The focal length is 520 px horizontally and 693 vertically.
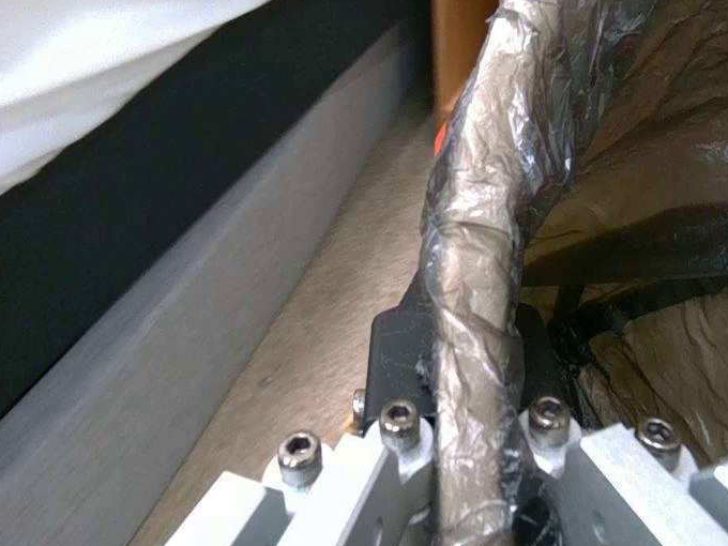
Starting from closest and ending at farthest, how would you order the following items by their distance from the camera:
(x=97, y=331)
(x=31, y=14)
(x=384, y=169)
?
1. (x=31, y=14)
2. (x=97, y=331)
3. (x=384, y=169)

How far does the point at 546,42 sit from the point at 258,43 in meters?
0.422

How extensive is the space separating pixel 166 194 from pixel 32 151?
11.8 cm

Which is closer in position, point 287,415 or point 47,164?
point 47,164

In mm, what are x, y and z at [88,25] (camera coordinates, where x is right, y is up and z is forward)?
(-176, 119, 343)

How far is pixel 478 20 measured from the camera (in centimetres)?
72.4

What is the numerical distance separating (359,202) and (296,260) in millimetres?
154

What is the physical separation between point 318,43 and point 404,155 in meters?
0.229

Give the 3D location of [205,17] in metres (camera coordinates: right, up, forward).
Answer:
(-0.124, 0.151, 0.416)

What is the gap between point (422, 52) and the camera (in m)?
0.732

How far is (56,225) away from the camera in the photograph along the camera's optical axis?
0.392 meters

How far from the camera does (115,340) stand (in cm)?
43.8

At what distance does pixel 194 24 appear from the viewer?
0.409 m

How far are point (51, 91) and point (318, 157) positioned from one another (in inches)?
11.75

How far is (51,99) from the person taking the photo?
34.3cm

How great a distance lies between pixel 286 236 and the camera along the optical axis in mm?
583

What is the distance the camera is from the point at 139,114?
423 millimetres

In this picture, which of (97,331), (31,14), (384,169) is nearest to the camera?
(31,14)

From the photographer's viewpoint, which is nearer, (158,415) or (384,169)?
(158,415)

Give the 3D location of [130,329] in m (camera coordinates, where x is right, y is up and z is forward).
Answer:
(-0.191, -0.034, 0.445)

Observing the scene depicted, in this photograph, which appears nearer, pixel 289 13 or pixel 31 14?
pixel 31 14

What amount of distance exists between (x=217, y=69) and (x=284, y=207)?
135mm

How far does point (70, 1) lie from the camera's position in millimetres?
329
